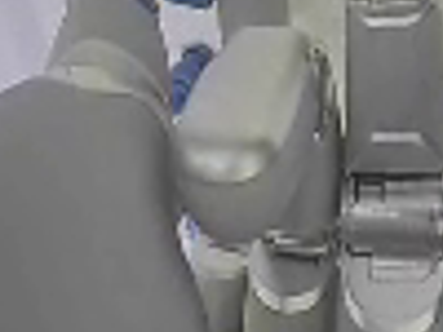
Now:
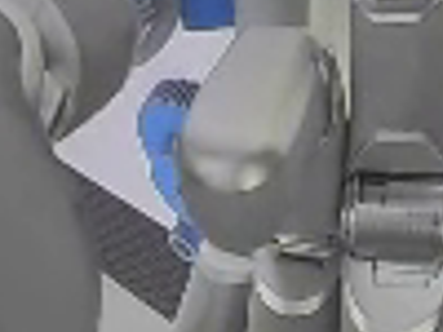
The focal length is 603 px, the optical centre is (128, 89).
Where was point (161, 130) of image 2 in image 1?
hidden
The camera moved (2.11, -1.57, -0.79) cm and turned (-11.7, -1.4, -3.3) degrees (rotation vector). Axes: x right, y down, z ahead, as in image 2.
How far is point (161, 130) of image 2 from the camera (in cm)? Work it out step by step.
In image 1: hidden, so can't triangulate
Depth by eye ≈ 21.8 cm
